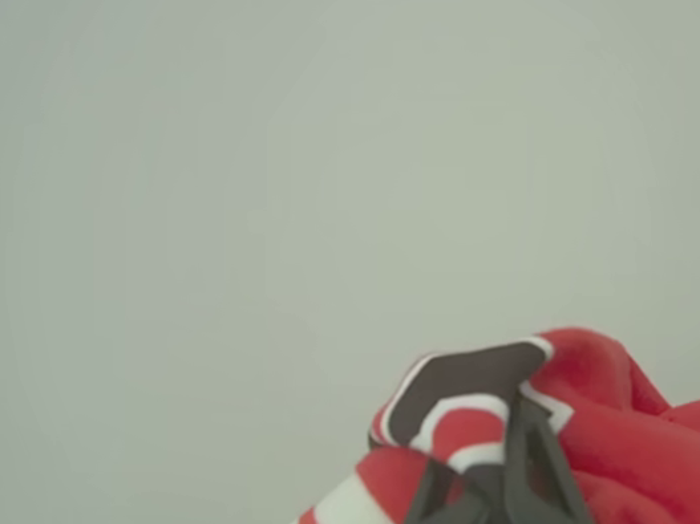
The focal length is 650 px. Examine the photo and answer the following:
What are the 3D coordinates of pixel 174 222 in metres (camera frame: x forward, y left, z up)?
(0.398, 0.097, 0.021)

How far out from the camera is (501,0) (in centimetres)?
40.5

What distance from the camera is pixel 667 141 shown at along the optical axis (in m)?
0.437

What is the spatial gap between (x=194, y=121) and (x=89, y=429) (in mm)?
188

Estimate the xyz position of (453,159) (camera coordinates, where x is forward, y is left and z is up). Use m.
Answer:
(0.416, -0.066, 0.066)

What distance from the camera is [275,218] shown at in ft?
1.331

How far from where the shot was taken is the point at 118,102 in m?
0.385

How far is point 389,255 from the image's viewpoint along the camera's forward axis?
0.419 metres

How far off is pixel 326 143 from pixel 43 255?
0.164m

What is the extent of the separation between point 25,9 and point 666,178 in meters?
0.397

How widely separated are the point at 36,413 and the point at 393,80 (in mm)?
282

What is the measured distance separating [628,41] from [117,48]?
311 millimetres

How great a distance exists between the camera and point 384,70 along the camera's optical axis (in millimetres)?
403

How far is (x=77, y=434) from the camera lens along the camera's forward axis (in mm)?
405

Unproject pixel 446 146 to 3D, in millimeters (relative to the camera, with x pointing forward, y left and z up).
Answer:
(415, -61, 74)

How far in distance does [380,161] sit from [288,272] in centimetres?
8.8

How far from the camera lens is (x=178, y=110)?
15.36 inches

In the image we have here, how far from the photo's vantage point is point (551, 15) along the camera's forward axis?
411 millimetres
